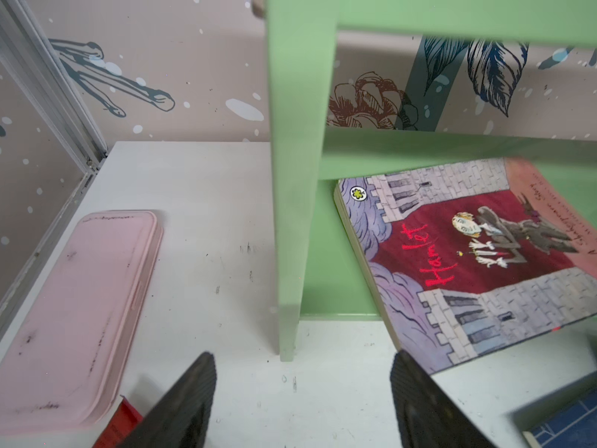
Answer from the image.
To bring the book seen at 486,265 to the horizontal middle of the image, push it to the left.
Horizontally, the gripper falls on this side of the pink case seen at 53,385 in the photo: right
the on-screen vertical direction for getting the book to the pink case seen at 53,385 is down
